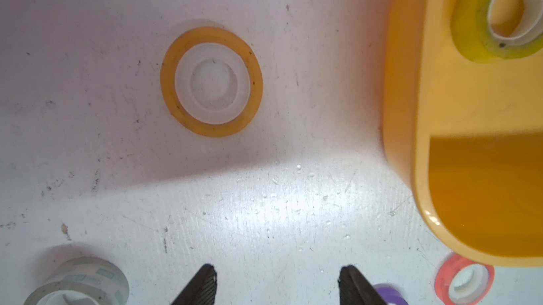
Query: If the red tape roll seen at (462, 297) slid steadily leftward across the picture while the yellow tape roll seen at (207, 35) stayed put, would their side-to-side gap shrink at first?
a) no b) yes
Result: b
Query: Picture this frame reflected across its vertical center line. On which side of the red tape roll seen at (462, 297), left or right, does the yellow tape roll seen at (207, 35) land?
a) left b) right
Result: b
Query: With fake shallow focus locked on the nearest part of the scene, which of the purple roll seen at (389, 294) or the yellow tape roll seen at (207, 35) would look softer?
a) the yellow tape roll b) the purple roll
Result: b
